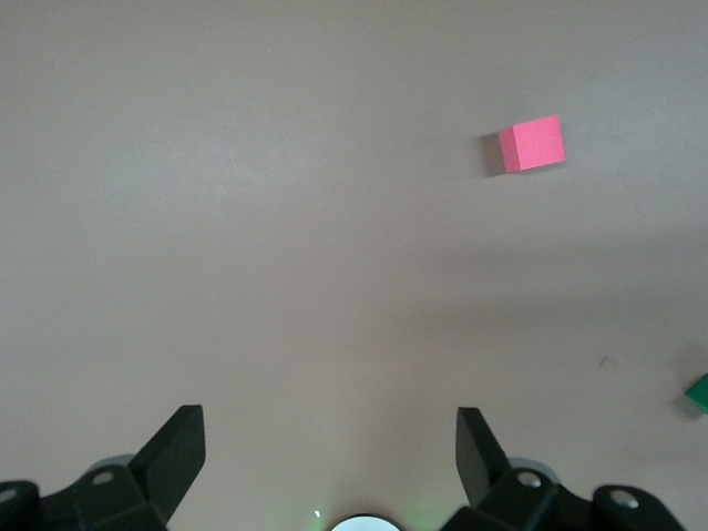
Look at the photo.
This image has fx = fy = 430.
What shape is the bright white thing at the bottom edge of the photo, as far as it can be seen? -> Rounded, like a dome
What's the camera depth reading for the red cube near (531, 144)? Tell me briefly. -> Depth: 0.55 m.
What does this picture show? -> A robot gripper's two black fingers are at the bottom of the view over a plain grey surface, with a pink block at the upper right and part of a green object at the right edge.
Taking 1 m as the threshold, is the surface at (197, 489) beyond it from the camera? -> No
